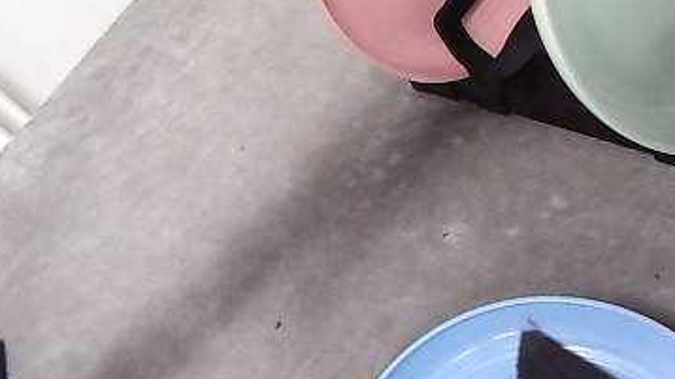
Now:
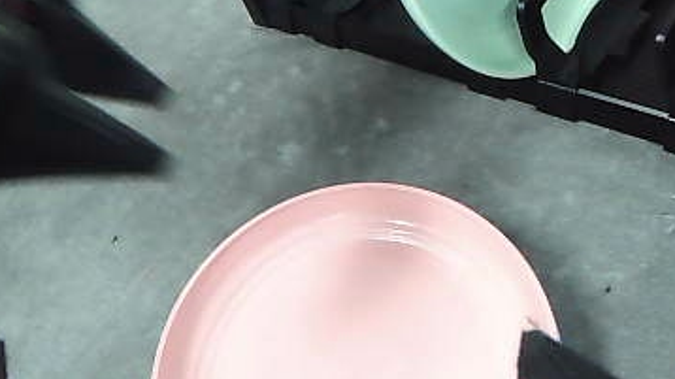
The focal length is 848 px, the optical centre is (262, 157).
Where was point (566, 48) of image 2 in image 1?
out of view
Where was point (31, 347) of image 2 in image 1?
out of view
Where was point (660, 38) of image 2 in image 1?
out of view
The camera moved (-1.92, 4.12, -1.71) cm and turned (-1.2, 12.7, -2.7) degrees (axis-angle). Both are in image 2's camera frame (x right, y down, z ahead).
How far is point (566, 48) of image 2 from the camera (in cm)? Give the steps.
Same point in image 1: out of view, so can't triangulate
Depth by eye ~ 48.2 cm
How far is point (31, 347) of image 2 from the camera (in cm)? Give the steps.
Same point in image 1: out of view, so can't triangulate
Depth by eye ~ 53.0 cm
